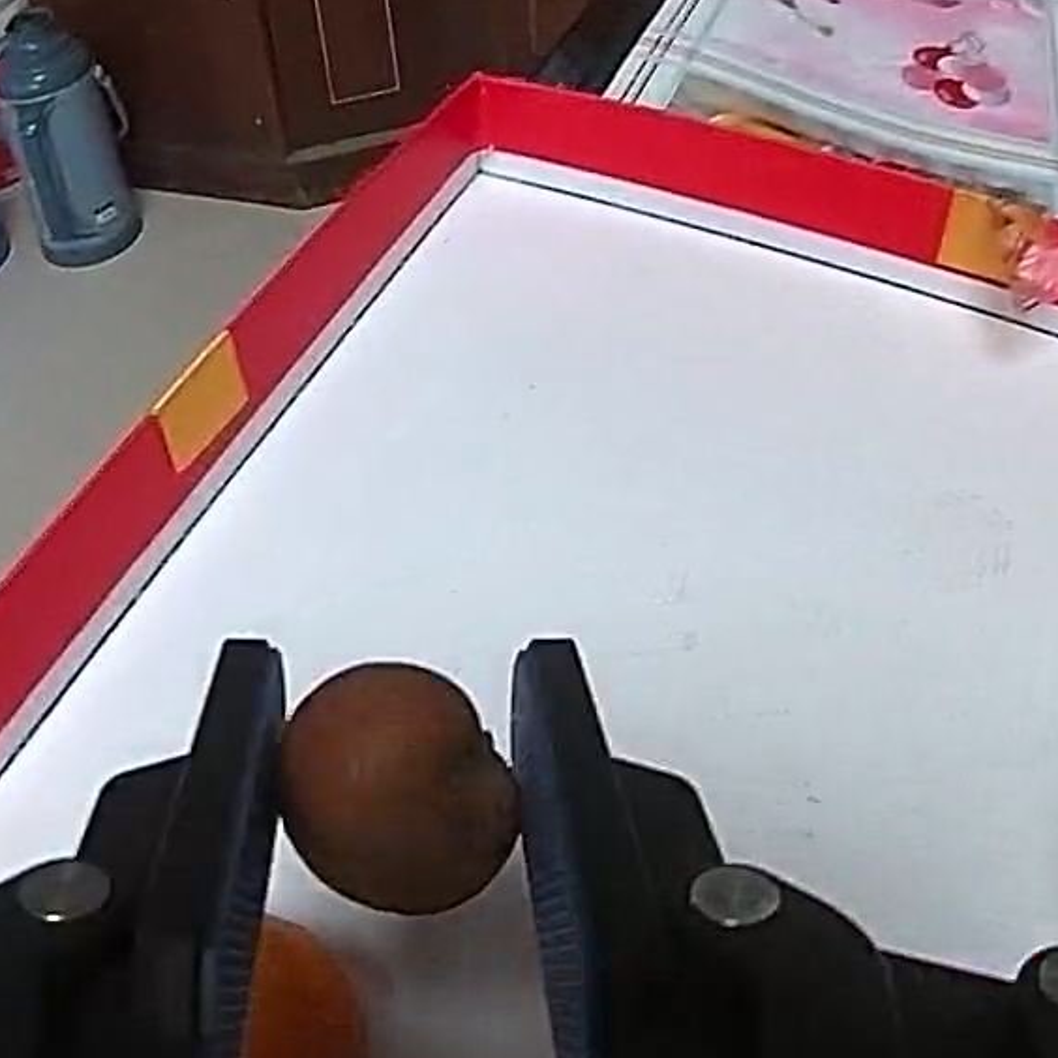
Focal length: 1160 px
Question: Give the depth of the round brown fruit near <396, 798> relative to the camera.
Answer: ~103mm

Question: Would the round brown fruit near <396, 798> make it through a 10mm-wide passage?
Answer: no

Question: Give the depth of the red-rimmed white tray near <968, 595> relative to the camera.
Answer: ~197mm

Question: I need the actual distance from the round brown fruit near <396, 798> to the red-rimmed white tray near <968, 595>, not the on-screen one.
Answer: ~144mm

